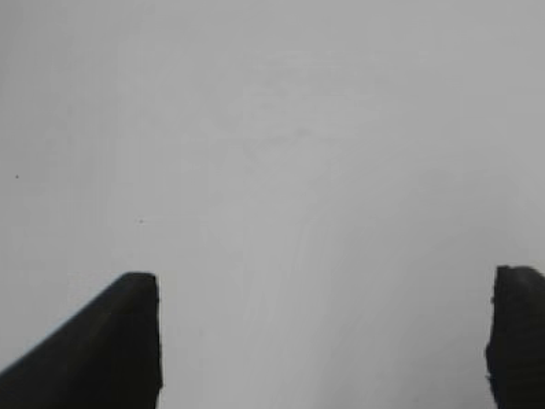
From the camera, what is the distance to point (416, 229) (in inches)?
15.89

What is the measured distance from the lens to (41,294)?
403 millimetres

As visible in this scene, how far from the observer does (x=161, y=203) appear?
16.96 inches

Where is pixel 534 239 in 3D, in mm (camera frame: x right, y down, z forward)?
(157, 21, 393)

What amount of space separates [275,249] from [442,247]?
0.10 m

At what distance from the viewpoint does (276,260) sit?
401 millimetres

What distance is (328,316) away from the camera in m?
0.38

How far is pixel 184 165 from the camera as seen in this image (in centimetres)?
44.5

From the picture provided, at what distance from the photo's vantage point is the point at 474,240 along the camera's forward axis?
396 mm

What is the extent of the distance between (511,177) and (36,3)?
386mm

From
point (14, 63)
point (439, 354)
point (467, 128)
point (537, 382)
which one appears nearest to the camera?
point (537, 382)

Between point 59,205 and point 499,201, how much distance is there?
274mm

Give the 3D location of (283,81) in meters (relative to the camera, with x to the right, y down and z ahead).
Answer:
(0.008, -0.088, 0.480)

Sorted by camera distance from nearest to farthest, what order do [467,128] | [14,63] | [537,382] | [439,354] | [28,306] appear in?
[537,382], [439,354], [28,306], [467,128], [14,63]

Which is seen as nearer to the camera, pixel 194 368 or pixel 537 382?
pixel 537 382

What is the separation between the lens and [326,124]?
0.46 m

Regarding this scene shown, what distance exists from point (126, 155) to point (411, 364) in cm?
22.7

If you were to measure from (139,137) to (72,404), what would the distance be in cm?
38.6

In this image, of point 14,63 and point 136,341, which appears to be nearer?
point 136,341

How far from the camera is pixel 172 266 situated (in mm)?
405

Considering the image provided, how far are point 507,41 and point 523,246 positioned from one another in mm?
174

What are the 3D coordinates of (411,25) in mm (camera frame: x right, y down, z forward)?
(105, -136, 501)

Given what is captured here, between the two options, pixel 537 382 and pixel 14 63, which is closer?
pixel 537 382
